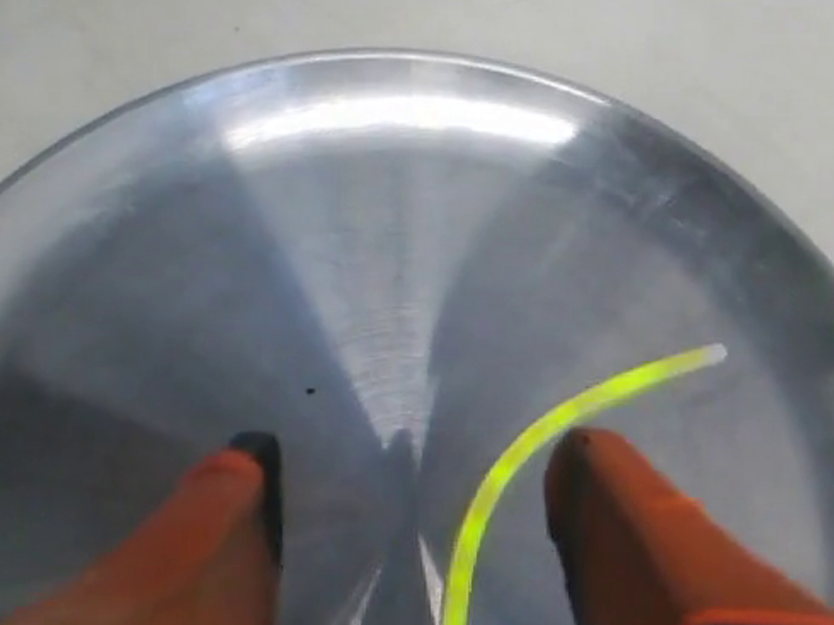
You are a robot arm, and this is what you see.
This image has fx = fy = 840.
Query: How far do the arm's fingertips sit from the round silver plate at pixel (x=370, y=256) in cm? Just the number.
Result: 11.7
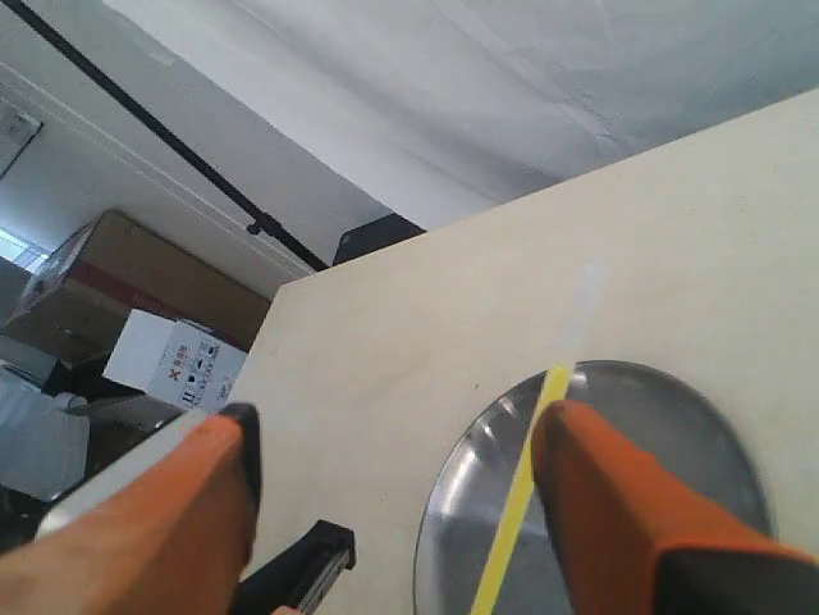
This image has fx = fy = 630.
Query: How far do the arm's fingertips sit from the round silver plate at pixel (x=655, y=410) in cm? Just the number.
Result: 35.4
